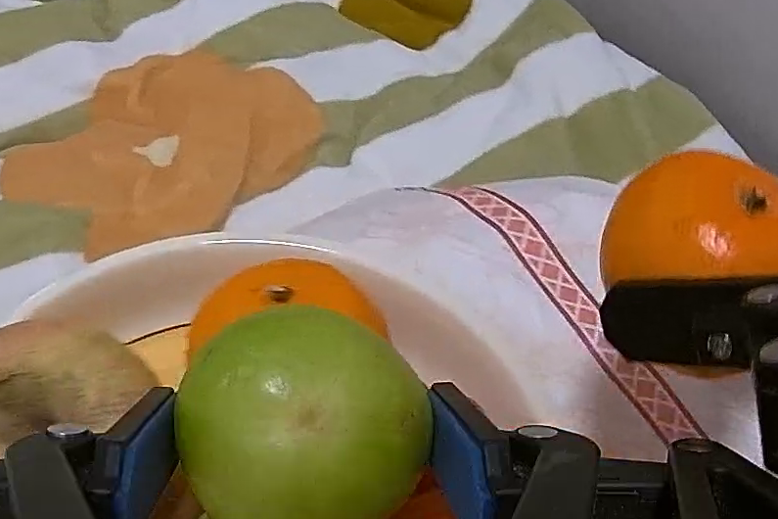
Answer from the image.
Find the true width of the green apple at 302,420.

approx. 4.6 centimetres

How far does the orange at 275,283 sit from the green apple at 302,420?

approx. 9.2 centimetres

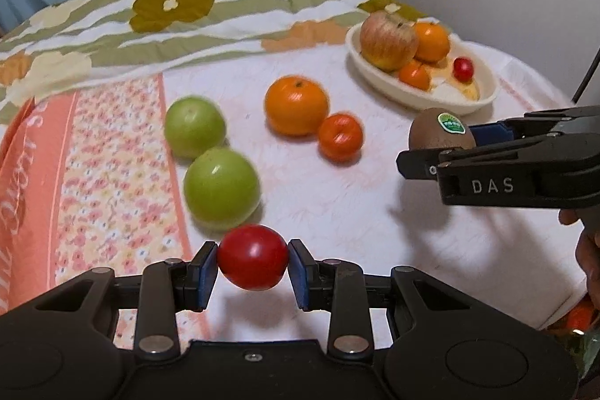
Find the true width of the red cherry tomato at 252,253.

approx. 3.0 centimetres

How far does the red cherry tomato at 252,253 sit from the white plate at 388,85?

approx. 24.6 centimetres

